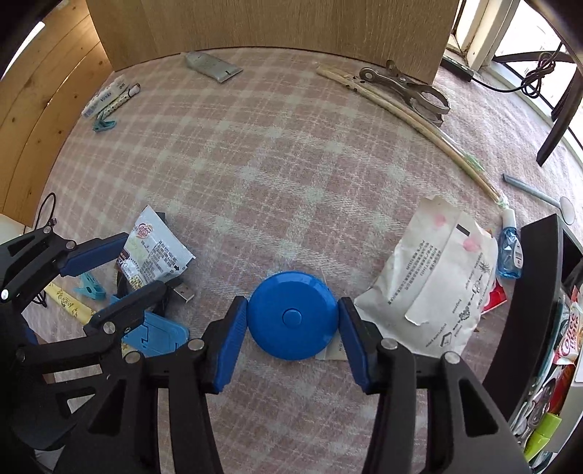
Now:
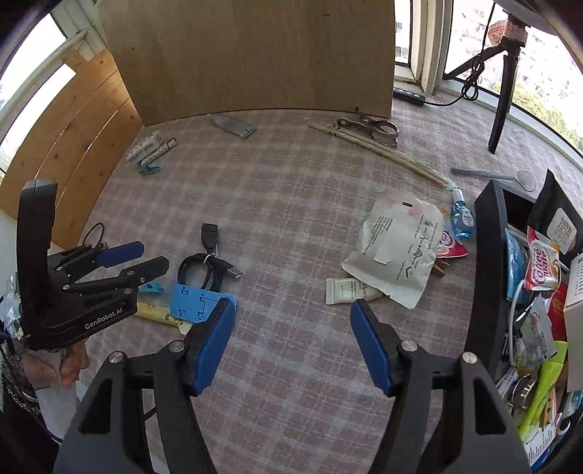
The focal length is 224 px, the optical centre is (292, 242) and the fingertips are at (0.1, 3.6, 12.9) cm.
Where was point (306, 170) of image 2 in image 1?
[307, 136]
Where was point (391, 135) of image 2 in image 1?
[438, 108]
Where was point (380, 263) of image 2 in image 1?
[411, 323]
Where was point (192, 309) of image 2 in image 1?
[135, 334]
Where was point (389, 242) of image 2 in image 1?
[431, 291]
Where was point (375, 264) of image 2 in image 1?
[404, 324]
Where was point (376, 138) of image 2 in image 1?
[416, 108]
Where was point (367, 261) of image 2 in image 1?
[393, 317]
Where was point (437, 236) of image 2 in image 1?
[489, 288]
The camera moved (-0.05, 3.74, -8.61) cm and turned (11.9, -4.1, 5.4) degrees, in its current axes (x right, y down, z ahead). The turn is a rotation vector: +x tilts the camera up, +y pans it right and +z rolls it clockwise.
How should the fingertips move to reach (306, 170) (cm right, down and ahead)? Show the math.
Same point in image 1: (307, 136)
Lens distortion: too large to triangulate
Estimated depth ≈ 24.8 cm
Right of the camera ≈ 1.7 cm
Down from the camera ≈ -8.3 cm
From the fingertips = (right, down, depth) − fingertips = (1.7, -8.3, 24.8) − (0.1, 3.6, 12.9) = (1.6, -11.9, 11.9) cm
Would the fingertips close on that exact spot? no
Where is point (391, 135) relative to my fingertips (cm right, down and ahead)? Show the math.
Same point in image 1: (438, 108)
Lens distortion: too large to triangulate
Estimated depth ≈ 21.9 cm
Right of the camera ≈ 11.5 cm
Down from the camera ≈ -12.4 cm
From the fingertips = (right, down, depth) − fingertips = (11.5, -12.4, 21.9) − (0.1, 3.6, 12.9) = (11.4, -16.0, 9.0) cm
Would the fingertips close on that exact spot? no
